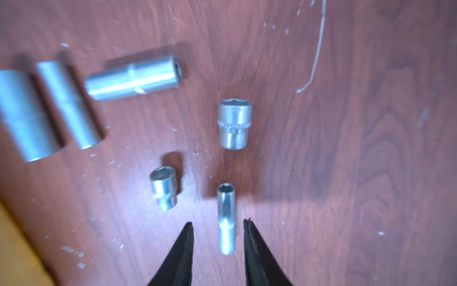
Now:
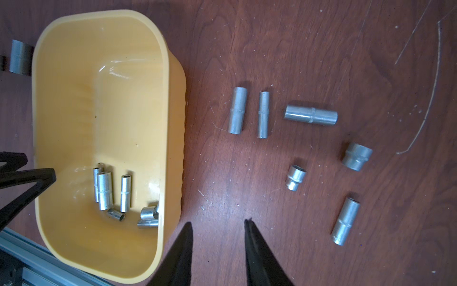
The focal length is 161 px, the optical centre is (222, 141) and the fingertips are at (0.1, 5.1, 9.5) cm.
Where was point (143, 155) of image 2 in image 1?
out of view
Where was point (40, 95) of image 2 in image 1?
out of view
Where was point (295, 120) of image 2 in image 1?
[123, 97]
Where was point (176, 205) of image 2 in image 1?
out of view
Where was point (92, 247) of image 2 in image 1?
out of view
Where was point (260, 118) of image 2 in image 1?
[65, 114]
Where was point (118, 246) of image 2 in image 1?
out of view
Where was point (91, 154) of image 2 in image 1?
out of view
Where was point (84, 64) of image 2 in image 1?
out of view
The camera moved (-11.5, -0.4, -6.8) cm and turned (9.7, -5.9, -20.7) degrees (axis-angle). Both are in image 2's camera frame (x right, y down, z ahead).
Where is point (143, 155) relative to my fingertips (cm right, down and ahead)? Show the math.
Match in image 1: out of view, so can't triangulate
Depth by eye ≈ 21.5 cm
Right of the camera = (x - centre x) · depth / focal length = (143 - 222) · 21.5 / 161 = -10.5 cm
Down from the camera = (y - centre y) · depth / focal length = (155 - 141) · 21.5 / 161 = 1.9 cm
From the fingertips = (right, down, depth) - fingertips = (-10.5, 1.9, 21.5) - (0.1, 5.1, 9.5) = (-10.6, -3.2, 12.0) cm
Between the fingers? no
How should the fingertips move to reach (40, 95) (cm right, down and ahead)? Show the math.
Match in image 1: out of view, so can't triangulate
Depth by eye ≈ 17.5 cm
Right of the camera ≈ -20.0 cm
Down from the camera ≈ -4.6 cm
From the fingertips = (right, down, depth) - fingertips = (-20.0, -4.6, 17.5) - (0.1, 5.1, 9.5) = (-20.1, -9.7, 8.0) cm
Between the fingers? no
